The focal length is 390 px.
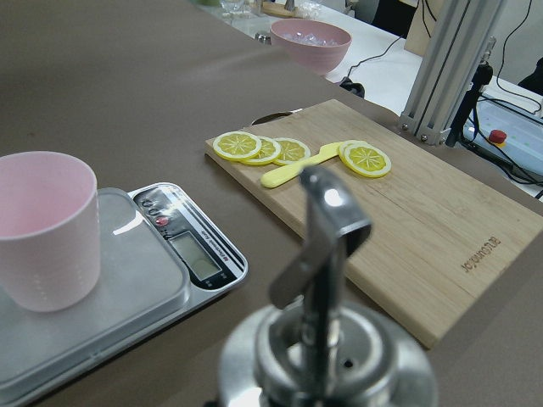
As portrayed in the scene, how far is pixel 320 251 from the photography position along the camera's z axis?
0.417ft

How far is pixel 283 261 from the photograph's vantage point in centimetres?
36.8

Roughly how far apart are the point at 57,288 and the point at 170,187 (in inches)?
6.81

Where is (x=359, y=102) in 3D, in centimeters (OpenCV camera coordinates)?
(14.0, -16.1, 63.2)

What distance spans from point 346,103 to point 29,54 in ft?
1.727

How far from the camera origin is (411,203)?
1.410 ft

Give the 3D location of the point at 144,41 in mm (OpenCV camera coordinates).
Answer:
(-242, -305, 742)

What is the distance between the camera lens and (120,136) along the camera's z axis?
49.3cm

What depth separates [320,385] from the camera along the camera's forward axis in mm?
153

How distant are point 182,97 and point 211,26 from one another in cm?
34.2

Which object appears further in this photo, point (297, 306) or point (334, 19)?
point (334, 19)

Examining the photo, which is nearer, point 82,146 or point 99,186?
point 99,186

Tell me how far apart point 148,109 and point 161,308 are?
35.4 cm

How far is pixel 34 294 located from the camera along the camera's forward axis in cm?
23.8

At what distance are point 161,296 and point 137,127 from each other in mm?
300

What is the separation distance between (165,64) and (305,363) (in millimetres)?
628

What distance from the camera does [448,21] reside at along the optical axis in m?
0.474

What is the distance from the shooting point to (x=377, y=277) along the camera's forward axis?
1.131ft

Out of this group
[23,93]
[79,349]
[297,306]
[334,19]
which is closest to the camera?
[297,306]

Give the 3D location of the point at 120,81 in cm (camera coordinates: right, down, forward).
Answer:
(-23.4, -18.6, 60.5)

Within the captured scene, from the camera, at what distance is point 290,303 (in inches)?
6.04

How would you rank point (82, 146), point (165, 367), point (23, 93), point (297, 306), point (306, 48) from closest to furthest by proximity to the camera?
1. point (297, 306)
2. point (165, 367)
3. point (82, 146)
4. point (23, 93)
5. point (306, 48)

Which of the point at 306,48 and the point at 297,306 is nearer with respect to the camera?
the point at 297,306
